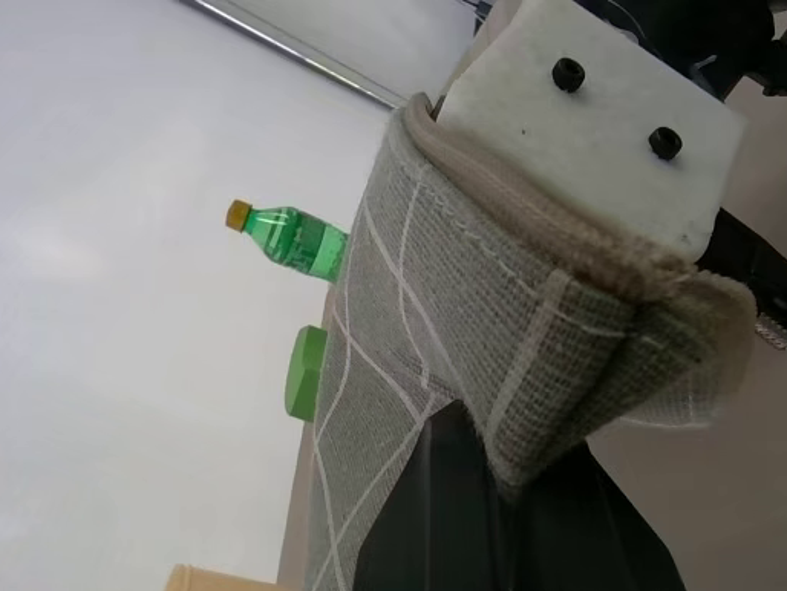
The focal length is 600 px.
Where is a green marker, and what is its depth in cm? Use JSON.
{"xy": [303, 244], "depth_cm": 61.7}
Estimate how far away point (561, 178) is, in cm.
8.0
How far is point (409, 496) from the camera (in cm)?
6.6
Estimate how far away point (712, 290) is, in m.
0.06
